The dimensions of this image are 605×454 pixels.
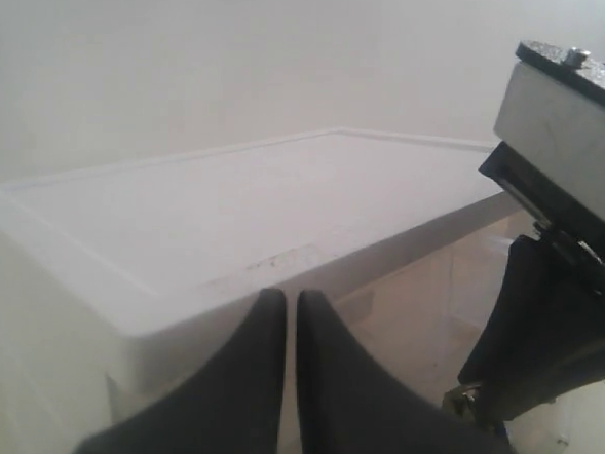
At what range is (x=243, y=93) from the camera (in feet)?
1.835

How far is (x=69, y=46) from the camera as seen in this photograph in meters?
0.436

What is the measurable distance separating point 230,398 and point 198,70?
0.494 metres

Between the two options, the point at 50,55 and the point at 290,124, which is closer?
the point at 50,55

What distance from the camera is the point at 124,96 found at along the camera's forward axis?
477mm

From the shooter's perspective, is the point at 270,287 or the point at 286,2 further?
the point at 286,2

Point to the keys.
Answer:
[462, 399]

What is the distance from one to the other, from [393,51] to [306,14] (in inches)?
6.40

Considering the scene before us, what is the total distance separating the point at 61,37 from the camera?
1.414 feet

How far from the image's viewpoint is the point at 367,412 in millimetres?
65

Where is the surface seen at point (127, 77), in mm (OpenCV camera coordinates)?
(-165, -141, 474)

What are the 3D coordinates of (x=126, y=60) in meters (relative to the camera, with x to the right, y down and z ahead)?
(-0.164, -0.156, 0.470)

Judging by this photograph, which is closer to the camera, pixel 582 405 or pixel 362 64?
pixel 582 405

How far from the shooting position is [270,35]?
56.2cm

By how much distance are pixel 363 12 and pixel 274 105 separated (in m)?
0.180

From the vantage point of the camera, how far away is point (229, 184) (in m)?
0.357

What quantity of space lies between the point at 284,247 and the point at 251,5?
393 mm

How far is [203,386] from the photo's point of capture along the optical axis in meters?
0.074
